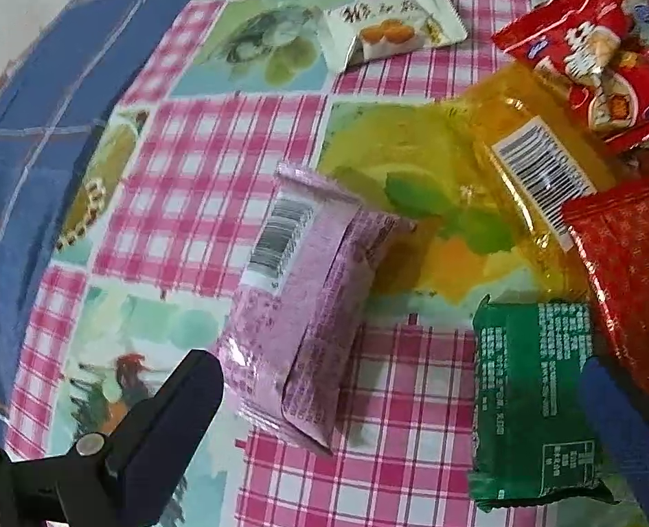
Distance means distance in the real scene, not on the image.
A straight line from the spot at <523, 38> to the spot at <129, 202> would be 234 mm long.
The image puts the spot at <314, 523> at a depth of 145 mm.
The image puts the spot at <523, 38> at a depth of 156 mm.
From the viewpoint, the spot at <129, 202> is farther than the spot at <376, 256> by approximately 73 mm.
